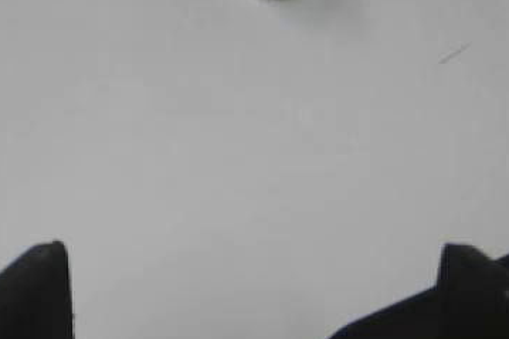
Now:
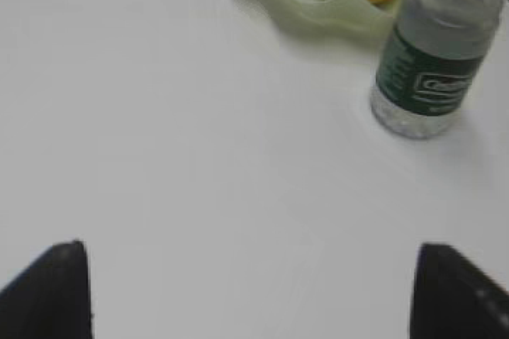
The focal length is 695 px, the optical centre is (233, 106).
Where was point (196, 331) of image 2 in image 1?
[105, 261]
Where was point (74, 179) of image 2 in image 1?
out of view
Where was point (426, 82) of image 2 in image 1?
out of view
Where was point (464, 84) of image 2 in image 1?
out of view
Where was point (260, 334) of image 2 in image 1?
[170, 245]
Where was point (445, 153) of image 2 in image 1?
[323, 4]
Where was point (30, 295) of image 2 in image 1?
on the gripper
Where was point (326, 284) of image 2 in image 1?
[227, 176]
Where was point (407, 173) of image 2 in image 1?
[288, 36]
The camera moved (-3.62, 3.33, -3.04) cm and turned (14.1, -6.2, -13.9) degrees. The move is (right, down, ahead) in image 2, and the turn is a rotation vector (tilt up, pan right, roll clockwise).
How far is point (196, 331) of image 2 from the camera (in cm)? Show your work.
Match in image 1: (105, 261)
Lens distortion: small
Corrected for the turn = (105, 261) rotated by (-14.1, 6.2, 13.9) degrees = (117, 419)
Parallax in y = 419 - 331 = 88 px
Pixels from centre = 419 - 106 = 313 px
Depth = (focal length * move down - pixels from centre * move ahead) / parallax = (695 * 3.33 - 313 * (-3.04)) / 88 = (2314.35 - (-951.52)) / 88 = 3265.87 / 88 = 37.1 cm
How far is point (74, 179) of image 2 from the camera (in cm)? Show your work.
Match in image 1: out of view, so can't triangulate
Estimated depth ~ 42.2 cm
